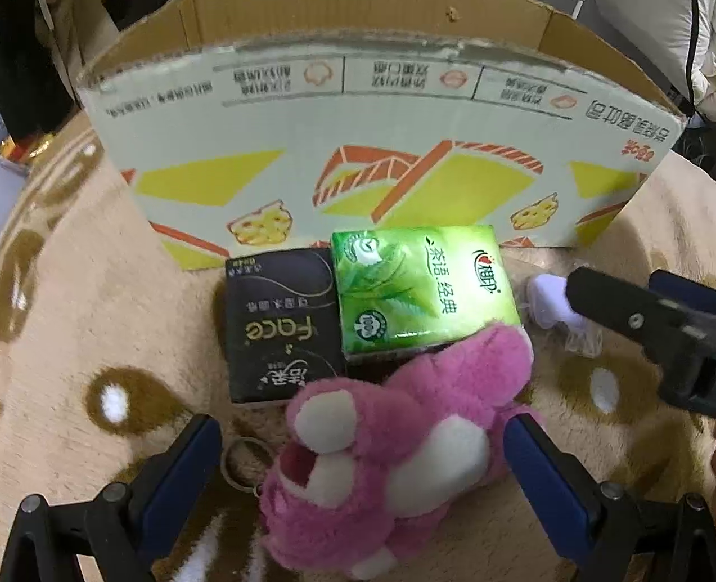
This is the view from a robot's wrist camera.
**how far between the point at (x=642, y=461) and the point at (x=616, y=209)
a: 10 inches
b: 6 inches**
b: 6 inches

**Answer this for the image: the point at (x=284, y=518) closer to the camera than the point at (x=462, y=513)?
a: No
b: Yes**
b: Yes

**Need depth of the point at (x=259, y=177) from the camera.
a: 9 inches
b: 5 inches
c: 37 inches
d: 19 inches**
b: 5 inches

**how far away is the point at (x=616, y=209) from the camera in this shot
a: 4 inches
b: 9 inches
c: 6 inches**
c: 6 inches

